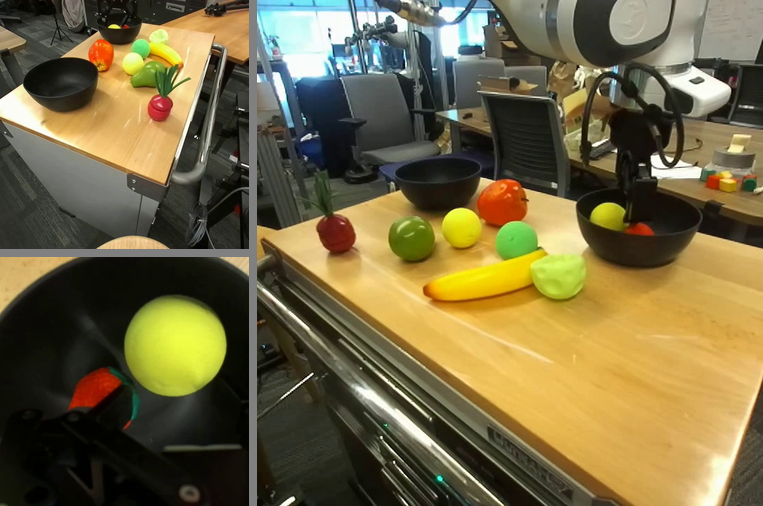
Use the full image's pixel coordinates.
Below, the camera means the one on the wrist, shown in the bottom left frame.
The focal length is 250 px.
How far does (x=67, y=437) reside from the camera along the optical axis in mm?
100

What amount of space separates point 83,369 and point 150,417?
0.224 feet

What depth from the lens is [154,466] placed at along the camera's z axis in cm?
7.6

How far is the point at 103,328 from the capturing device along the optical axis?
17.2 cm

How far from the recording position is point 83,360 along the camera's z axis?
178 mm

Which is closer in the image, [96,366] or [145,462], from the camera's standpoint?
[145,462]

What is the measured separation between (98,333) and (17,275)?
5.9 centimetres

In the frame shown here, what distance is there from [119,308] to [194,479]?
0.402 ft

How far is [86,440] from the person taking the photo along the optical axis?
0.096 meters

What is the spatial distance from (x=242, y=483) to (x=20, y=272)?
15.7 centimetres

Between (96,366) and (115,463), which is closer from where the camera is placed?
(115,463)

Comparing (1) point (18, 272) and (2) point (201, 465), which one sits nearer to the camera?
(2) point (201, 465)

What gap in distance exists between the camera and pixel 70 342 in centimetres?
16.8

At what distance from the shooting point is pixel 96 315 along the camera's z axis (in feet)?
0.536

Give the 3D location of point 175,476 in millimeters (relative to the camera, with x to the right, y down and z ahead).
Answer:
(15, 27, 72)

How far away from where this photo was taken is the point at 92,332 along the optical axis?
0.171m

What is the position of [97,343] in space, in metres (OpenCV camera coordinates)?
(-0.019, -0.026, 0.176)
